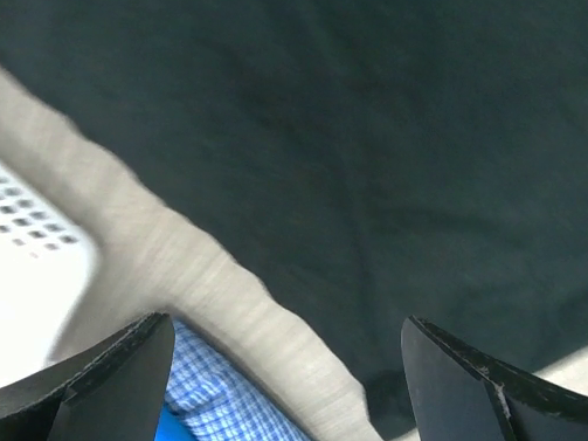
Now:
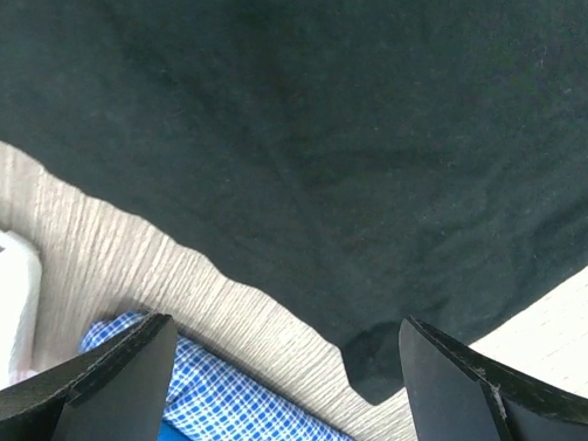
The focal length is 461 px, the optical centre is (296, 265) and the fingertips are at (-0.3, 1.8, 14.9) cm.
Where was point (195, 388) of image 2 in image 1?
[220, 400]
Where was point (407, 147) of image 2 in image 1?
[465, 215]
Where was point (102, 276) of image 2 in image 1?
[154, 282]
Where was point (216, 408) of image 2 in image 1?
[236, 423]
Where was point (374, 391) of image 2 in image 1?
[389, 428]
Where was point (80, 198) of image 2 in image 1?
[155, 207]
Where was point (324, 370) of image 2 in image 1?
[340, 402]
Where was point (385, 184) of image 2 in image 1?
[440, 242]
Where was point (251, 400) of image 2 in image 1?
[267, 420]
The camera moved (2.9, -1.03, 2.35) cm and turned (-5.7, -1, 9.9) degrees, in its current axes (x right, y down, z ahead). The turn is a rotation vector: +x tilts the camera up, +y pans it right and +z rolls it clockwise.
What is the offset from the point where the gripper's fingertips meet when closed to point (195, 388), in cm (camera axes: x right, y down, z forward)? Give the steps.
Match in image 1: (220, 400)
Lens distortion: small
Without the rotation = (220, 400) rotated by (5.7, 1, -9.9) degrees = (250, 361)
Shift in x = 250 − 195 = 55 px
Pixels from centre = 250 − 296 = -46 px
Depth = (focal length × move right − pixels from centre × move ahead) / shift = (461 × 2.9 − (-46) × 2.35) / 55 = (1336.9 − (-108.1)) / 55 = 1445 / 55 = 26.3 cm
Right of the camera = (x − centre x) × depth / focal length = (195 − 296) × 26.3 / 461 = -5.8 cm
Down from the camera = (y − centre y) × depth / focal length = (388 − 265) × 26.3 / 461 = 7.0 cm
From the fingertips = (right, down, depth) − fingertips = (-5.8, 7.0, 26.3) − (-0.3, 1.8, 14.9) = (-5.5, 5.2, 11.4) cm
Between the fingers? no
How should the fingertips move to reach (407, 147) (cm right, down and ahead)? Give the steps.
Match in image 1: (465, 215)
Lens distortion: small
Without the rotation = (465, 215) rotated by (5.7, 1, -9.9) degrees = (462, 138)
Shift in x = 462 − 407 = 55 px
Pixels from centre = 462 − 296 = 166 px
Depth = (focal length × move right − pixels from centre × move ahead) / shift = (461 × 2.9 − 166 × 2.35) / 55 = (1336.9 − 390.1) / 55 = 946.8 / 55 = 17.2 cm
Right of the camera = (x − centre x) × depth / focal length = (407 − 296) × 17.2 / 461 = 4.1 cm
Down from the camera = (y − centre y) × depth / focal length = (147 − 265) × 17.2 / 461 = -4.4 cm
From the fingertips = (right, down, depth) − fingertips = (4.1, -4.4, 17.2) − (-0.3, 1.8, 14.9) = (4.4, -6.2, 2.3) cm
Between the fingers? no
